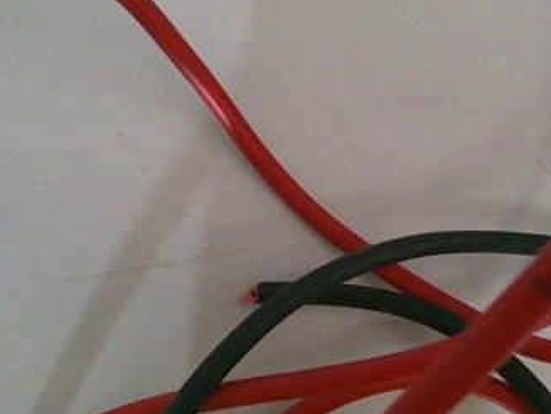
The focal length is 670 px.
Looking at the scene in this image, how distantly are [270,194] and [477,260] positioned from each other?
1.34 inches

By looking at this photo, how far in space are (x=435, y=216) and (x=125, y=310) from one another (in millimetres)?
48

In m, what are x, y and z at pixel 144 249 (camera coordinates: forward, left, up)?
(0.094, 0.018, -0.006)

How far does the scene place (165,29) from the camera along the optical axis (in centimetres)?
9.7

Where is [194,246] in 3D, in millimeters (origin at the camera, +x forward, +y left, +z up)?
(95, 11, -6)

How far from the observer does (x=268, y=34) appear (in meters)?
0.102

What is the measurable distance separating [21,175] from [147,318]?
0.086 feet

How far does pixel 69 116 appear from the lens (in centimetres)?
9.6

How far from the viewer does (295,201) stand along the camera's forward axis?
0.317 ft

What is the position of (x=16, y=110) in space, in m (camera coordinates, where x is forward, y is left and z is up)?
(0.095, 0.036, 0.013)

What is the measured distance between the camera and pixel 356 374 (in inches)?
3.58

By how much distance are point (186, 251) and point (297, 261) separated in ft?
0.053

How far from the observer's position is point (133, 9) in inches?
3.81

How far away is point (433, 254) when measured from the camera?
0.101 meters

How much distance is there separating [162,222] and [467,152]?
4.9 centimetres

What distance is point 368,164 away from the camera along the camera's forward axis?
3.99 inches

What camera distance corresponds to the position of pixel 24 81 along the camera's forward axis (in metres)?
0.095

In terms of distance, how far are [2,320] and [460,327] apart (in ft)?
0.208
